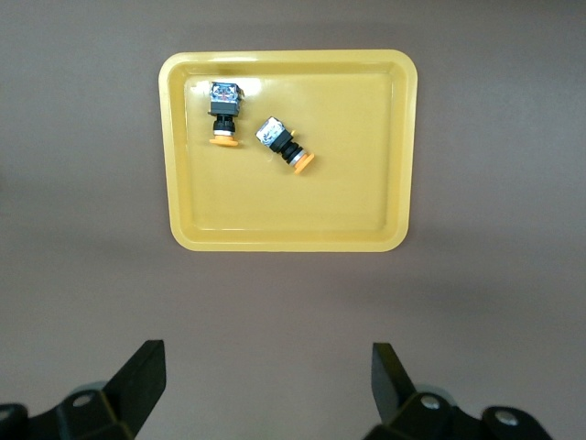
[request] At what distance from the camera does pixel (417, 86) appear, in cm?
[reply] It's roughly 47.3 cm from the lens.
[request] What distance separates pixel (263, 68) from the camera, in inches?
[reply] Somewhere near 18.4 in.
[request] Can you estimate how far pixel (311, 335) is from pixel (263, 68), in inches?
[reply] Close to 15.8 in.
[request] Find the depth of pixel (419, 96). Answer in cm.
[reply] Its depth is about 47.6 cm.
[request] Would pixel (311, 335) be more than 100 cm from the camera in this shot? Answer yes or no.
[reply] No
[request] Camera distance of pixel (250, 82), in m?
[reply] It's roughly 0.481 m from the lens.
